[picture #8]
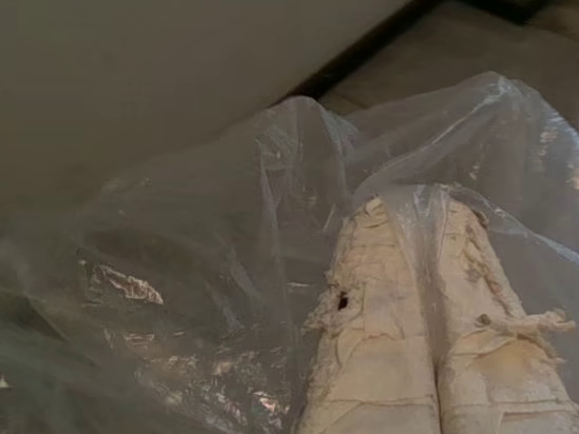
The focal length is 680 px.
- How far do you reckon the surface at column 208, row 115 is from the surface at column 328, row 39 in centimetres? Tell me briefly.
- Just about 28.1cm.
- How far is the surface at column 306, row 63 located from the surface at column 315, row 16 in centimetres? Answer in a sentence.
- The distance is about 8.2cm.
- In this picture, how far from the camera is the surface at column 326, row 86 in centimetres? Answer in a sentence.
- That's 125.0cm.
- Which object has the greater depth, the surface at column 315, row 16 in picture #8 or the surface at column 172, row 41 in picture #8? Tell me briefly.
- The surface at column 315, row 16 in picture #8, I'd say.
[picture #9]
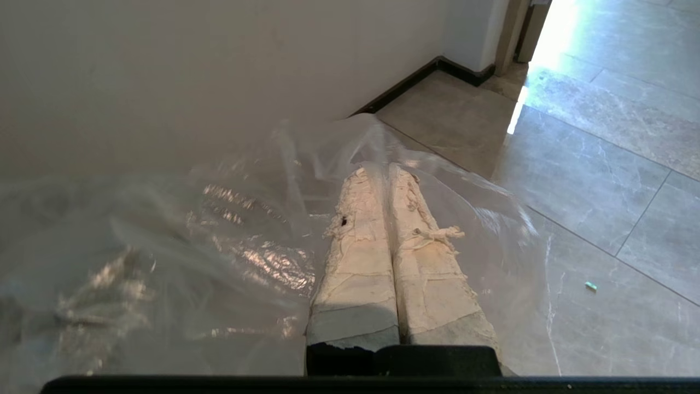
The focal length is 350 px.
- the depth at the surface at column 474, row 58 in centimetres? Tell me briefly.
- Estimated at 124.4cm.
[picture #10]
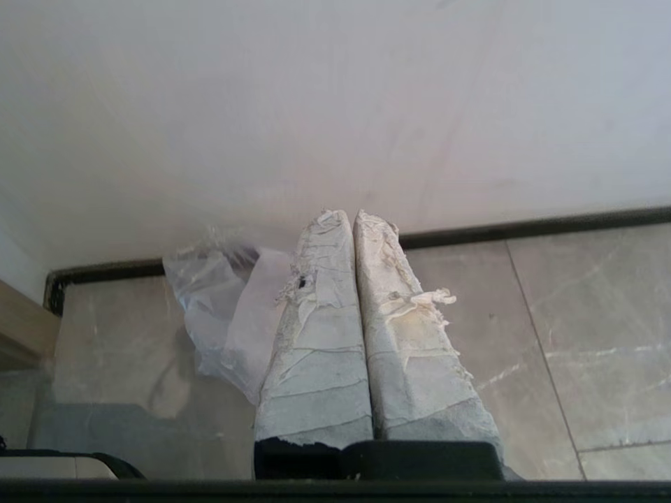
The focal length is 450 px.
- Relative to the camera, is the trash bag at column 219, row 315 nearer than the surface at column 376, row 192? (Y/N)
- Y
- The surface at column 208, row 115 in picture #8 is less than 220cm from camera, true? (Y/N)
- Y
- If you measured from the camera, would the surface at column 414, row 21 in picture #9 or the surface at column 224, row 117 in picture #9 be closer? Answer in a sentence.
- The surface at column 224, row 117 in picture #9 sits closer.
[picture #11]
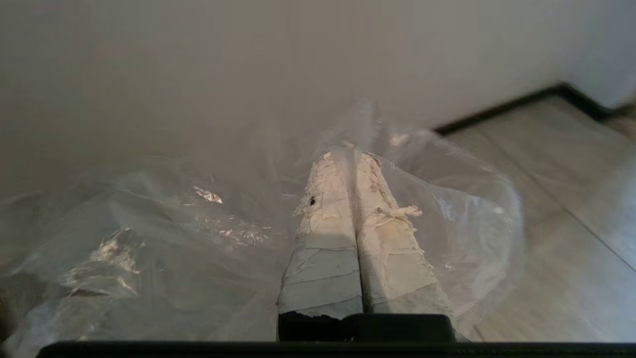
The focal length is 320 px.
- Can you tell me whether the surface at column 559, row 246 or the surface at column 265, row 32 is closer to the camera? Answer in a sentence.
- The surface at column 265, row 32 sits closer.
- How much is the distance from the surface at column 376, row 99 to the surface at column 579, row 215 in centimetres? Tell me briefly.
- Straight line: 63.9cm.
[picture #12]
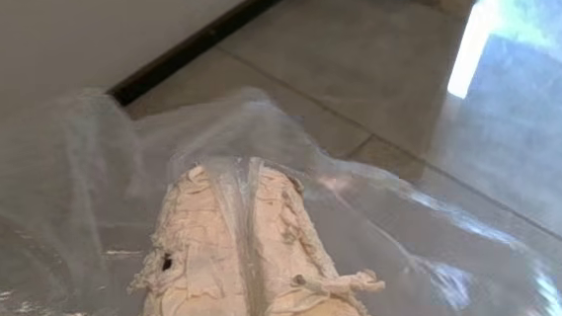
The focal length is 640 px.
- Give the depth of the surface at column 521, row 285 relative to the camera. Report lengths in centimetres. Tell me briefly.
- Approximately 92.0cm.
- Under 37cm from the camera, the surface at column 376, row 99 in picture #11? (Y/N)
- N
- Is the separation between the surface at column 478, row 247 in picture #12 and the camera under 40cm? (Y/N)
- N
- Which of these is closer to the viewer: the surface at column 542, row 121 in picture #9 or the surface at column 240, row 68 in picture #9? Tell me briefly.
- Closer: the surface at column 240, row 68 in picture #9
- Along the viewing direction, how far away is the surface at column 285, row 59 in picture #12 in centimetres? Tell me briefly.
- 127.8cm from the camera.
